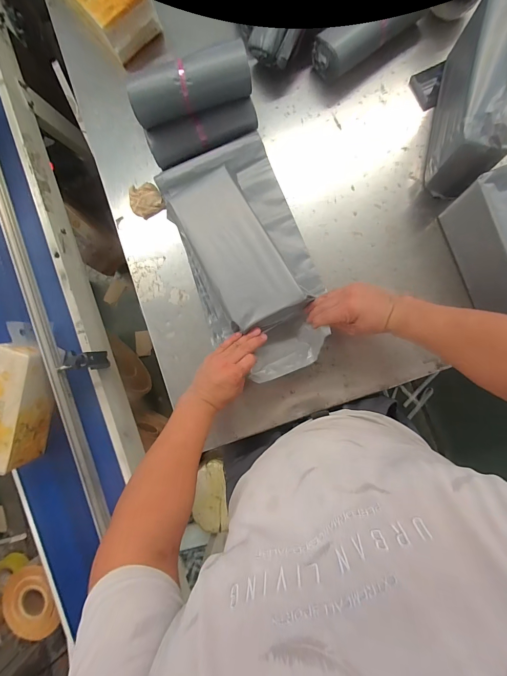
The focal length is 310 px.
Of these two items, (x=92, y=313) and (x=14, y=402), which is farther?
(x=92, y=313)

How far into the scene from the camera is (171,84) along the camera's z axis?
57.8 cm

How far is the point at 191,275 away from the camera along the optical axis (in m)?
0.686

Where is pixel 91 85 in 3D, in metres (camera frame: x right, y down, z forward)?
(-0.394, -0.614, 0.746)

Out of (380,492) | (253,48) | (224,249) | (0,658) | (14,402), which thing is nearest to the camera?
(380,492)

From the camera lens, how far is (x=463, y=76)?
56.0cm

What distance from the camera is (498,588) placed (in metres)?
0.163

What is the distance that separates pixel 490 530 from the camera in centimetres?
19.3

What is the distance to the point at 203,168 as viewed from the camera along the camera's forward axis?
669 millimetres

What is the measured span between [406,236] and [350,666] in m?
0.682

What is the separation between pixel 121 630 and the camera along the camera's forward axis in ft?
0.901

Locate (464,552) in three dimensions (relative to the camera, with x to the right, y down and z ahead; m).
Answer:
(0.127, 0.129, 0.184)

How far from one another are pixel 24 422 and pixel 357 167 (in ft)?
3.309

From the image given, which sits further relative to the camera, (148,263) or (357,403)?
(148,263)

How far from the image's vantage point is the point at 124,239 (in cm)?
72.0

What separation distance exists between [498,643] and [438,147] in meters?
0.723

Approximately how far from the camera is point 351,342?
2.077ft

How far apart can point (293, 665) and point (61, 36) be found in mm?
1258

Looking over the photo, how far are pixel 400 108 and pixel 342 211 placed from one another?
26.6cm

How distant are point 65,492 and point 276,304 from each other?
0.877 meters

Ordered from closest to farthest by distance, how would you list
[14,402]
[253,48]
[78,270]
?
[253,48] → [14,402] → [78,270]

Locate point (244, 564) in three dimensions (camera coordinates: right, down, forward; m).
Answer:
(-0.008, 0.189, 0.256)

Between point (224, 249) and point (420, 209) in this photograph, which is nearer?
point (224, 249)
